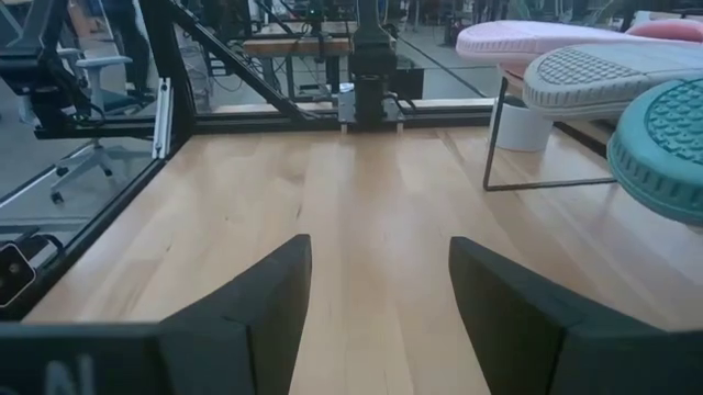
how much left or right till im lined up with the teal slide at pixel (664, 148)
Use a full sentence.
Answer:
With respect to the gripper tips, the lateral displacement of the teal slide at pixel (664, 148) is 3.9 inches to the right.
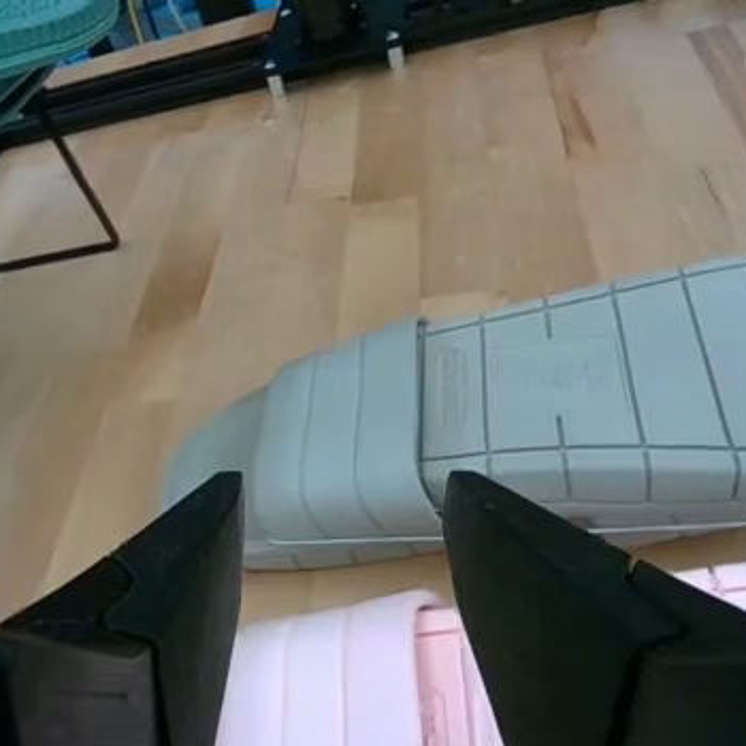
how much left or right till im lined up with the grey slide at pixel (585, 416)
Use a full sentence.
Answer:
With respect to the gripper tips, the lateral displacement of the grey slide at pixel (585, 416) is 4.1 inches to the right.
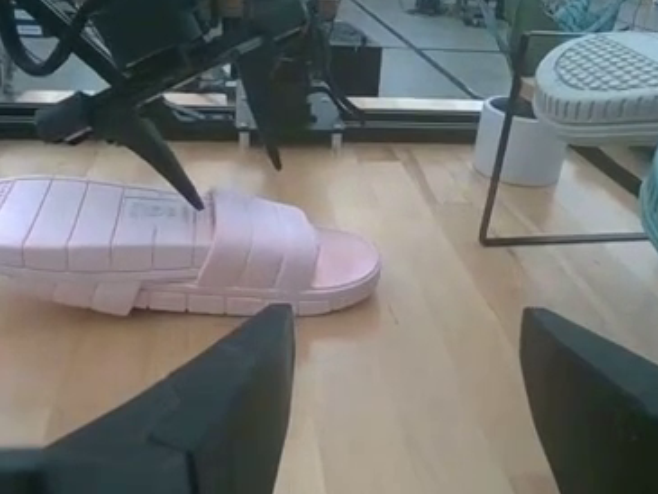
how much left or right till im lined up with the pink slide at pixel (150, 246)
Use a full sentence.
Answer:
With respect to the gripper tips, the lateral displacement of the pink slide at pixel (150, 246) is 5.5 inches to the left.
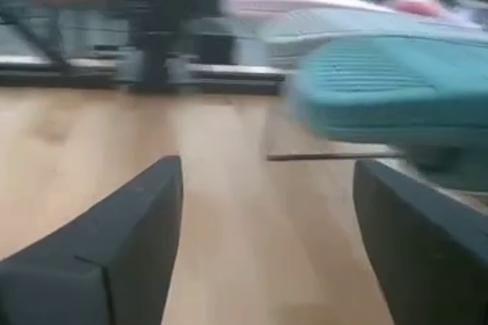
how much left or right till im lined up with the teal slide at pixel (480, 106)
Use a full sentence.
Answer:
With respect to the gripper tips, the lateral displacement of the teal slide at pixel (480, 106) is 3.4 inches to the right.
